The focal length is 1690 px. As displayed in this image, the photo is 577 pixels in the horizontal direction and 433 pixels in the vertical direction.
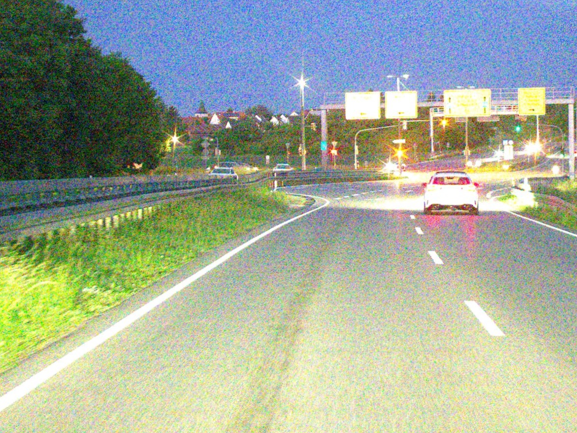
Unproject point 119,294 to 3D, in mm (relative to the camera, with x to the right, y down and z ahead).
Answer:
(-1934, 880, 19511)

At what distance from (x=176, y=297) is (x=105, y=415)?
9.13 meters

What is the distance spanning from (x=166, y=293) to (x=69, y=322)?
4372 millimetres

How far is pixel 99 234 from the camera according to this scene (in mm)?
30513

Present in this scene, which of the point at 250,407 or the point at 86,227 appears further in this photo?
the point at 86,227

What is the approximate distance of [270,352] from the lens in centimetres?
1415

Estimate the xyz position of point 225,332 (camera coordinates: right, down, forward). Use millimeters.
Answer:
(-577, 1059, 15622)

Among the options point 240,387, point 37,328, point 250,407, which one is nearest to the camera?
point 250,407

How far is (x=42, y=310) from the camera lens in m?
15.6

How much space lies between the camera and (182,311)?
18.1m

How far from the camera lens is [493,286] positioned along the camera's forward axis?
2187cm

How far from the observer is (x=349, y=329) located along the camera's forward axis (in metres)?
16.1

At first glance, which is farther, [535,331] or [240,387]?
[535,331]

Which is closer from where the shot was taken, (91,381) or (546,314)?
(91,381)

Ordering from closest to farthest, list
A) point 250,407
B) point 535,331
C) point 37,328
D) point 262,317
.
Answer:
point 250,407 → point 37,328 → point 535,331 → point 262,317

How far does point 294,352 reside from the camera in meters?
14.2

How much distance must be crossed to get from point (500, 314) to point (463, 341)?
2913mm

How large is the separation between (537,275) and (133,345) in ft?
36.0

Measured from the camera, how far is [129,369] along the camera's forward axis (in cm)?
1284

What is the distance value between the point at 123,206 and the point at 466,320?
15407 mm

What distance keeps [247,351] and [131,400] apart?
2.93 meters

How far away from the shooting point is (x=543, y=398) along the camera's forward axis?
11.3 metres

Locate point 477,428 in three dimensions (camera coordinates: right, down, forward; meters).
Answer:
(1.13, 1.26, 10.09)
